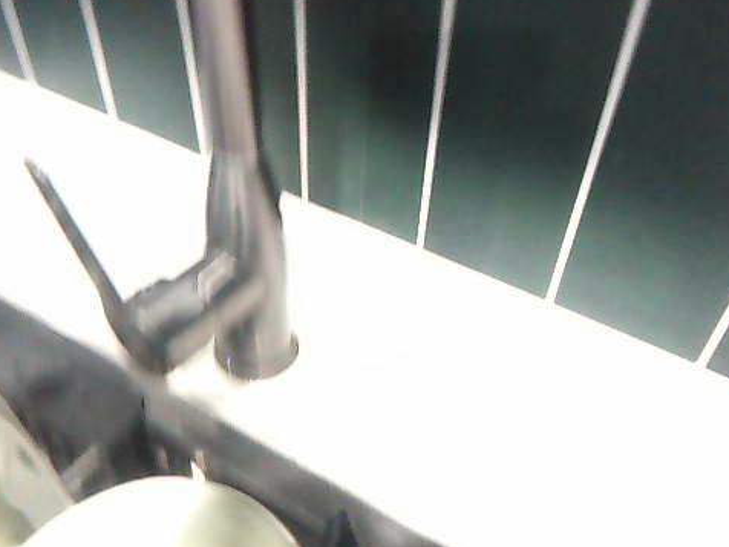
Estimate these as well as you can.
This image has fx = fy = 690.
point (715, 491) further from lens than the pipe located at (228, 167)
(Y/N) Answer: Y
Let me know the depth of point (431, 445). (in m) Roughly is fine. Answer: 0.37 metres
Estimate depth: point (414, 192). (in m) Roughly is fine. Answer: 0.37 metres
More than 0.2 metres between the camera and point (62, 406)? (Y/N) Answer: Y
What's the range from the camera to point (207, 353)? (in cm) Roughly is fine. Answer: 40 centimetres
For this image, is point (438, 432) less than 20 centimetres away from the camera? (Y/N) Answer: N
